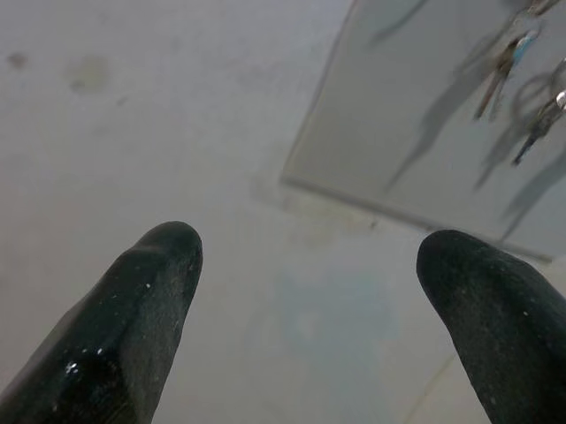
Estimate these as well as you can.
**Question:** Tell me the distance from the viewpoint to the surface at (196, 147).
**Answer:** 286 mm

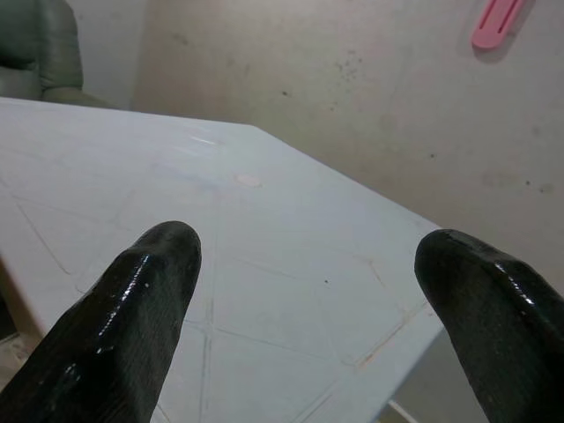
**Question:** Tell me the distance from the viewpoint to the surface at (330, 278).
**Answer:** 448 mm

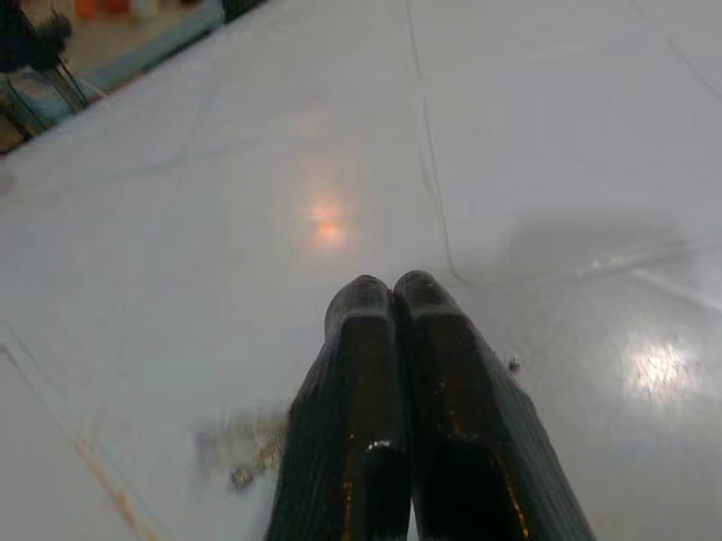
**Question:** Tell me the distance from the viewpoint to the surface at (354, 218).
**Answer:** 171 mm

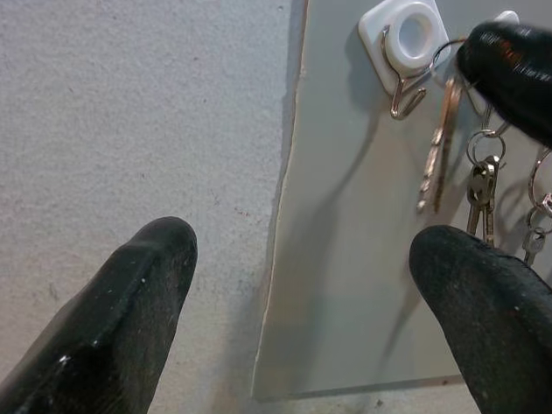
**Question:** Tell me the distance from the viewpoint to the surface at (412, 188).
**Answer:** 198 mm

